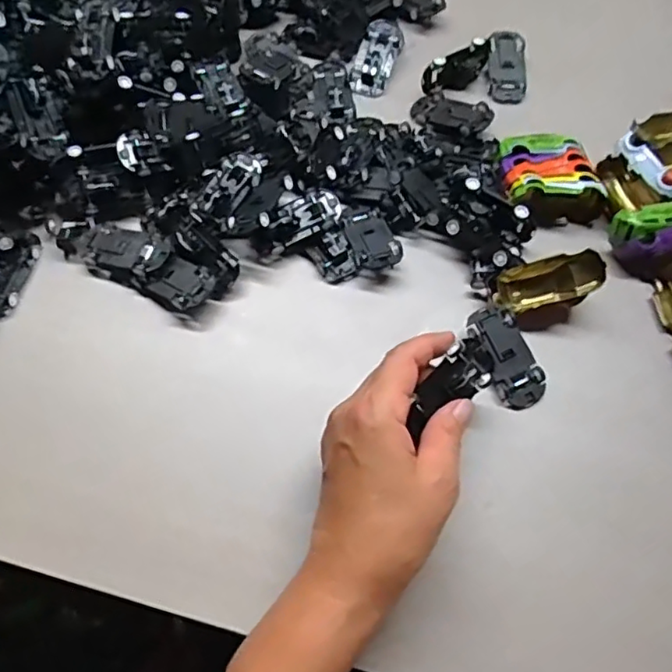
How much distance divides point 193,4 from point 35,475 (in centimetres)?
35.4

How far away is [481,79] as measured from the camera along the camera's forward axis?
511 mm

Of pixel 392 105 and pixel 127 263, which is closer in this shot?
pixel 127 263

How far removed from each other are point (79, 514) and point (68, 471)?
0.028m

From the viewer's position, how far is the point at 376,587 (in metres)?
0.280

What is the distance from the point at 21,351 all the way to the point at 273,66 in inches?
10.92

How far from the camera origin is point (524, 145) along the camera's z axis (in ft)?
1.458

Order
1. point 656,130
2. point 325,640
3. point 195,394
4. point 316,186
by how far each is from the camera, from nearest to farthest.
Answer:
point 325,640 → point 195,394 → point 316,186 → point 656,130

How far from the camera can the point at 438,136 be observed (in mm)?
477

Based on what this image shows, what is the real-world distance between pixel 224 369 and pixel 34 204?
0.616 feet

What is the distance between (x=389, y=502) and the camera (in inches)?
11.25

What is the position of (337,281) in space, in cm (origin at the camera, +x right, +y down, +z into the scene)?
(0.1, -3.8, 42.3)

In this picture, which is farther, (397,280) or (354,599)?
(397,280)

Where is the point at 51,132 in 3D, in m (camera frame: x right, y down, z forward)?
(-0.191, -0.136, 0.410)

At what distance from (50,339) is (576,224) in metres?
0.376

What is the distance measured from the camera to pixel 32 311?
40.6 centimetres

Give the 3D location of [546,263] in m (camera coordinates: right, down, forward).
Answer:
(0.140, -0.049, 0.407)

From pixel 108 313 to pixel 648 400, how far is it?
352mm

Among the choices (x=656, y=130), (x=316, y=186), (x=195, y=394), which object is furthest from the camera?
(x=656, y=130)

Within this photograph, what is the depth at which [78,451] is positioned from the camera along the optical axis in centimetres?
37.3

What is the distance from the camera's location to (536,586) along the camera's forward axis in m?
0.338

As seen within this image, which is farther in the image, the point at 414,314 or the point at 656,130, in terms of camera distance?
the point at 656,130

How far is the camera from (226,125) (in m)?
0.441
